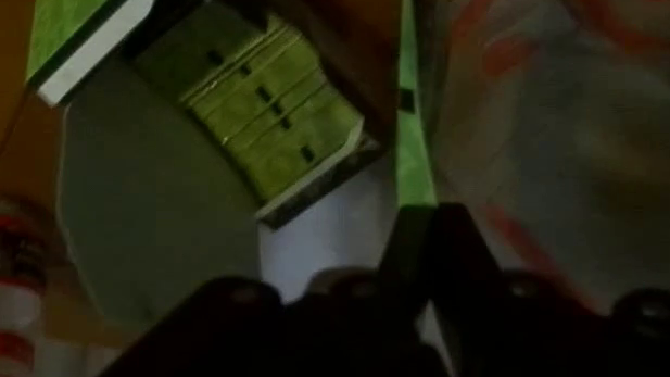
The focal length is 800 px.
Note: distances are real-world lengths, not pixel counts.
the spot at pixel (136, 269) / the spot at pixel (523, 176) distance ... 150 mm.
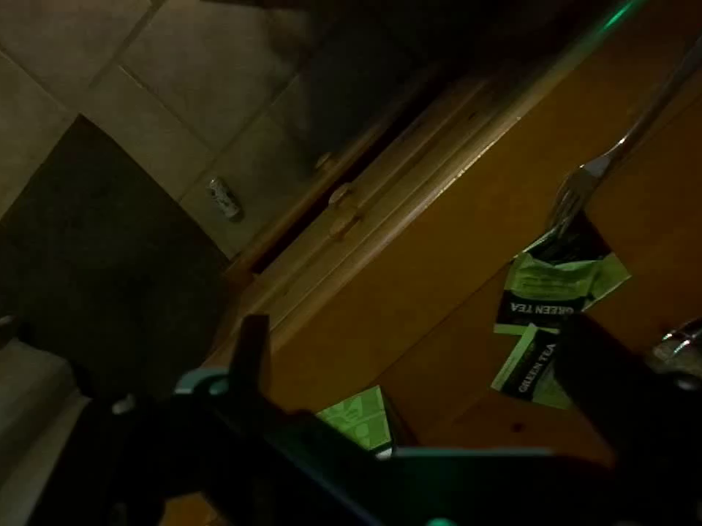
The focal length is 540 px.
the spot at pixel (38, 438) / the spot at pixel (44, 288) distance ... 369 mm.
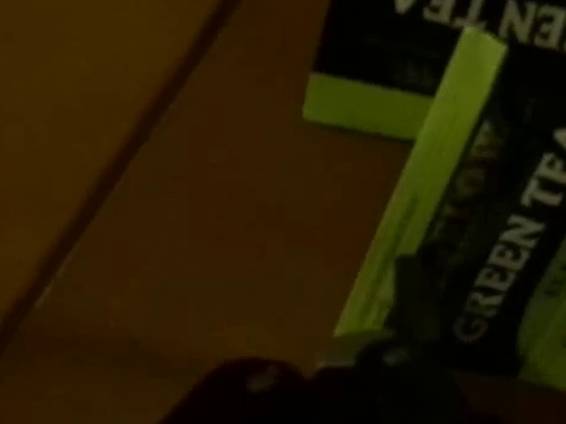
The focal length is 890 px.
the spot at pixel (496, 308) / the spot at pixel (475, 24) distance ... 57 mm.
